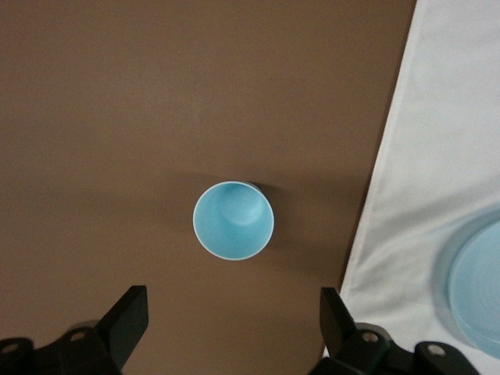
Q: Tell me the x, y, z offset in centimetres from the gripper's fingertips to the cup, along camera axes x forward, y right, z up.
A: (20.0, -1.3, 2.9)
